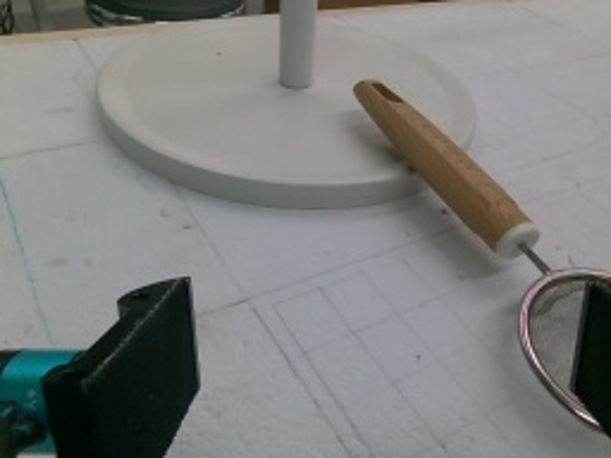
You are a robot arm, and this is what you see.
Give your best guess for how wide the wooden handle is.
~1.8 cm.
In this picture, how far from the camera is the wooden handle?
~21.3 cm.
